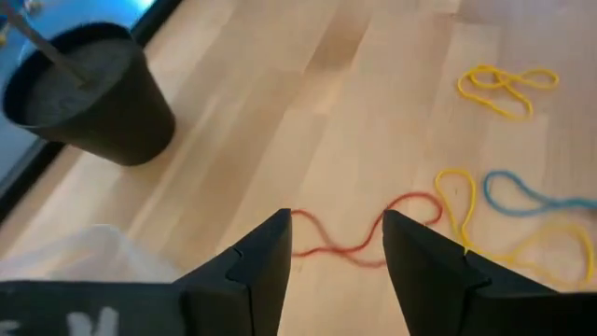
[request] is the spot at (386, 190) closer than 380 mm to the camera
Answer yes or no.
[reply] Yes.
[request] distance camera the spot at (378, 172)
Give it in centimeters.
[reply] 26.6 cm.
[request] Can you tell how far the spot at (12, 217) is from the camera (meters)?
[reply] 0.313 m.
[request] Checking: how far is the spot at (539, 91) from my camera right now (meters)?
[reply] 0.276 m.
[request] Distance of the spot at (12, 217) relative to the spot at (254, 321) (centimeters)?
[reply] 38.6 cm.
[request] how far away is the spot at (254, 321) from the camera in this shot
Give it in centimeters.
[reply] 6.2 cm.
